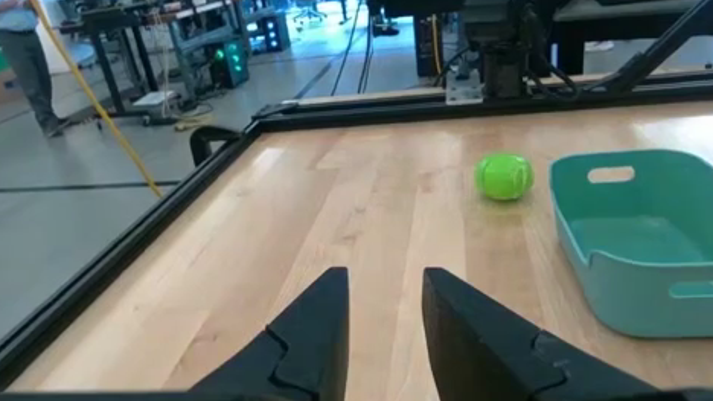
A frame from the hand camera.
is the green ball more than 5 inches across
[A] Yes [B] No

[B]

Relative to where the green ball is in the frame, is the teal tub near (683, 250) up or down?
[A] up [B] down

[B]

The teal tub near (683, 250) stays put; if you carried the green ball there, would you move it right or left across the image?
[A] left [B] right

[B]

